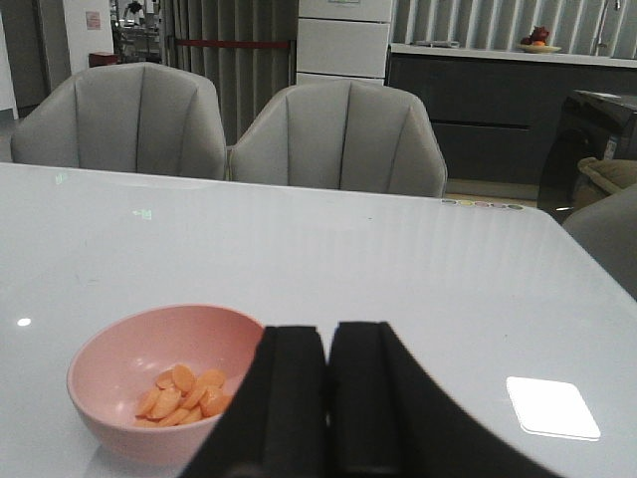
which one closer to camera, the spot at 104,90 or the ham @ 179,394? The ham @ 179,394.
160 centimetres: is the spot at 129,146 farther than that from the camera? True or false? False.
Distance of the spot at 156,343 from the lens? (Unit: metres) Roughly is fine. 0.39 metres.
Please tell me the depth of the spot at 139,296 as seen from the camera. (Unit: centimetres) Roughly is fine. 52 centimetres.
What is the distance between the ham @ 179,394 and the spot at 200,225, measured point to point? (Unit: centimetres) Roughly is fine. 37 centimetres.
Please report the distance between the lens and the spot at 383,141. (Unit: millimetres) 1123 millimetres.
